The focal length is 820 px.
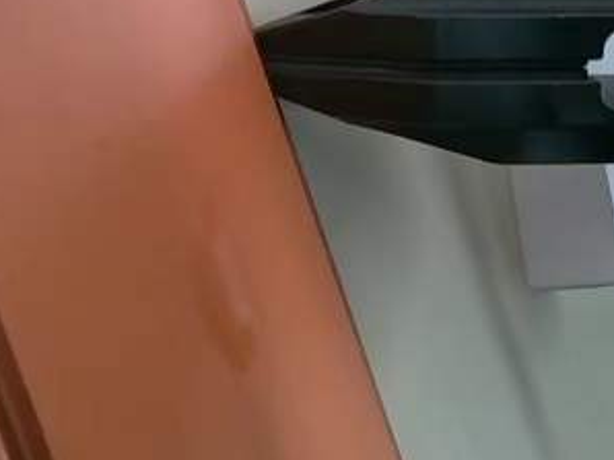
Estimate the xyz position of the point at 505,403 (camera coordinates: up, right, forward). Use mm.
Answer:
(-38, 44, 187)

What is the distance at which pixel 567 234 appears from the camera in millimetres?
187

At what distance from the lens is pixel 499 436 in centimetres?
18.4

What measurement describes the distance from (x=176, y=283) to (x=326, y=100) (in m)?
0.052

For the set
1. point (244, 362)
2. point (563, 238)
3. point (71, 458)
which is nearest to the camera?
point (71, 458)

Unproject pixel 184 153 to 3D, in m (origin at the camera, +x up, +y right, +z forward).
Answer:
(0.009, -0.014, 0.092)

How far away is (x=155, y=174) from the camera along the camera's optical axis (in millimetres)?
85

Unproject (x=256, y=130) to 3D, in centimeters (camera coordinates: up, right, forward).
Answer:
(1.4, -0.7, 11.2)

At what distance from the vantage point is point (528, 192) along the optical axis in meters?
0.191

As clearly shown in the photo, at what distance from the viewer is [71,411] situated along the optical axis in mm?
63

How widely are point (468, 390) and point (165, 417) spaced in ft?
0.376

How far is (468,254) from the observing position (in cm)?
18.3

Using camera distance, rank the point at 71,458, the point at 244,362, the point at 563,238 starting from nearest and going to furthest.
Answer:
the point at 71,458 < the point at 244,362 < the point at 563,238

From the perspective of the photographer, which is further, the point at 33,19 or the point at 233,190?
the point at 233,190

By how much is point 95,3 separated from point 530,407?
14.8 centimetres

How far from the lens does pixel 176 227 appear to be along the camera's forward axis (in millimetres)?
86

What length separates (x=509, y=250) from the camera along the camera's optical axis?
194mm

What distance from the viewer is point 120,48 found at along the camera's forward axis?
0.084 m

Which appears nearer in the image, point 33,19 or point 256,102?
point 33,19

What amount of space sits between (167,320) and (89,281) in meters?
0.013

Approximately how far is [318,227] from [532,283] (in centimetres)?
8.9
